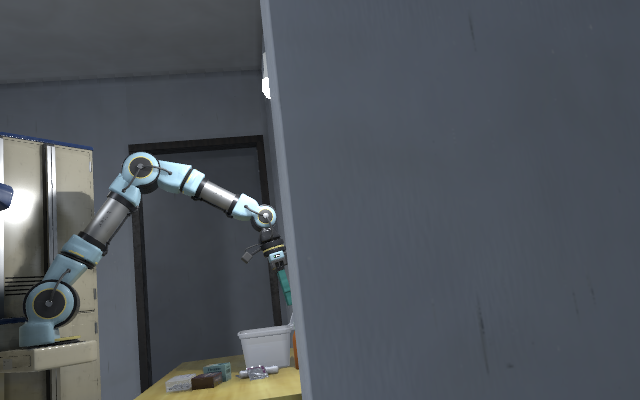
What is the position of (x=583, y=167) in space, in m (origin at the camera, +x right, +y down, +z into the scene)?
(0.493, -0.061, 0.976)

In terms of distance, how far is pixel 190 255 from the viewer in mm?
4673

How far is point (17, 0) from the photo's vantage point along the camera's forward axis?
8.648ft

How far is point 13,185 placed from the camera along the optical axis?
145.0 cm

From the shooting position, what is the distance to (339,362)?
2.791 ft

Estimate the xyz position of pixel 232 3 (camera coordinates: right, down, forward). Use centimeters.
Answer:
(-48.3, -108.5, 288.4)

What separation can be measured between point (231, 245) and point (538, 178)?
3988 mm

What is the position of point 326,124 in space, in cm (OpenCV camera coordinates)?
(1.2, -13.5, 93.1)

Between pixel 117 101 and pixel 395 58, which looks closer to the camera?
pixel 395 58

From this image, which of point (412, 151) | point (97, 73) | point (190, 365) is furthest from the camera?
point (97, 73)

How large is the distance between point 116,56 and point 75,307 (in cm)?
243.6

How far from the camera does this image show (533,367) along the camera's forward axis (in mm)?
888

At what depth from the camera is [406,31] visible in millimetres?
988

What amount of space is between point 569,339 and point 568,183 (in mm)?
280

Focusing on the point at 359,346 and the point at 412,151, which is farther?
the point at 412,151

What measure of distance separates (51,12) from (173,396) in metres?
2.400

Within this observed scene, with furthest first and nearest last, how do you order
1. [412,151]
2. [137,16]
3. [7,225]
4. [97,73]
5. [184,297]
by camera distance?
[184,297]
[97,73]
[137,16]
[7,225]
[412,151]

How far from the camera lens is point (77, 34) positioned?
3004mm

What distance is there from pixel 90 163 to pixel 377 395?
4.001ft

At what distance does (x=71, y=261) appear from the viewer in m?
1.300

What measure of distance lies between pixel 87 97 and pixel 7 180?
2.298 meters

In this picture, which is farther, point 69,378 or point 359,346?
point 69,378

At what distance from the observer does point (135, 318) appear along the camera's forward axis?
328.4cm
